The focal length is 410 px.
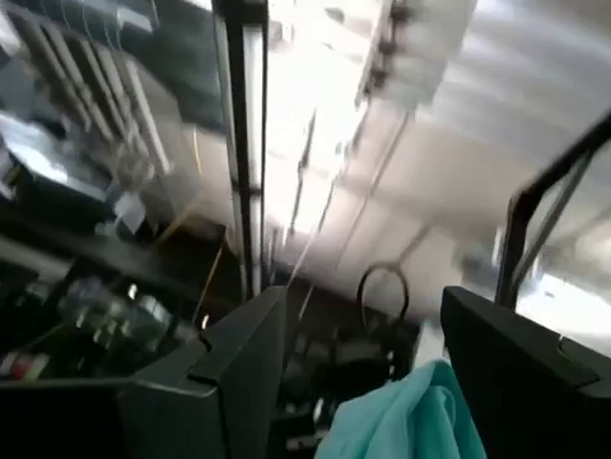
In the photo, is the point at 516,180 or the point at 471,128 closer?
the point at 471,128

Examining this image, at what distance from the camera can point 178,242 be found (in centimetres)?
480.4

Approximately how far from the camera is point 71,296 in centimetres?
452.2

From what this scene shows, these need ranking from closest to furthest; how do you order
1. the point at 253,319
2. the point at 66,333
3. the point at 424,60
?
1. the point at 253,319
2. the point at 424,60
3. the point at 66,333

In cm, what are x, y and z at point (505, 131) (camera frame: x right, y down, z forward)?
(84.7, -41.1, 168.9)

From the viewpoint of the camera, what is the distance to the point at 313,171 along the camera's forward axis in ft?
10.051

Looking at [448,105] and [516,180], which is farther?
[516,180]

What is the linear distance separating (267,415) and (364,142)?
8.655ft

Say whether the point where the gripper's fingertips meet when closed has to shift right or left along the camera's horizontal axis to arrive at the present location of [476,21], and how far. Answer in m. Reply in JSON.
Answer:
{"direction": "right", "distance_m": 0.551}

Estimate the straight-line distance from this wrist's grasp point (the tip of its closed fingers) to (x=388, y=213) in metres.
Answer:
3.148

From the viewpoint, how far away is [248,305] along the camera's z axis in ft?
0.301

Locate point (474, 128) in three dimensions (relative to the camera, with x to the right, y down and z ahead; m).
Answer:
(0.728, -0.436, 1.736)

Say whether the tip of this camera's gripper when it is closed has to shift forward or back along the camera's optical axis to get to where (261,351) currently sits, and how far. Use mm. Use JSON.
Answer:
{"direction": "back", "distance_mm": 30}

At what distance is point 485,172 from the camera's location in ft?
8.123

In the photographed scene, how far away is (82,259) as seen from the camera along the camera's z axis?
15.301 ft

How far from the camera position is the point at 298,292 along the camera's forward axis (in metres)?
4.820

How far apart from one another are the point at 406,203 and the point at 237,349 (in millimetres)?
3044

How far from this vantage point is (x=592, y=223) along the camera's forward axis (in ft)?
8.521

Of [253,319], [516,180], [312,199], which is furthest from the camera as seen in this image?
[312,199]

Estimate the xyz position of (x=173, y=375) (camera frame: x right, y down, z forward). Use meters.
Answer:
(-0.019, 0.022, 0.062)

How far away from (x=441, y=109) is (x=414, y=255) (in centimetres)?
201.7

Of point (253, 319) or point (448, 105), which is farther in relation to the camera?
point (448, 105)

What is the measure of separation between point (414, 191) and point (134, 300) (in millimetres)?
3283

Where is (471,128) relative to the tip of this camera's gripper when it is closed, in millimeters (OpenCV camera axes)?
(701, -457, 1631)

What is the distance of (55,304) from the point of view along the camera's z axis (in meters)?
4.481

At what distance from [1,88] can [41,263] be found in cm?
215.2

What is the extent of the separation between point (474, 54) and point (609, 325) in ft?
8.304
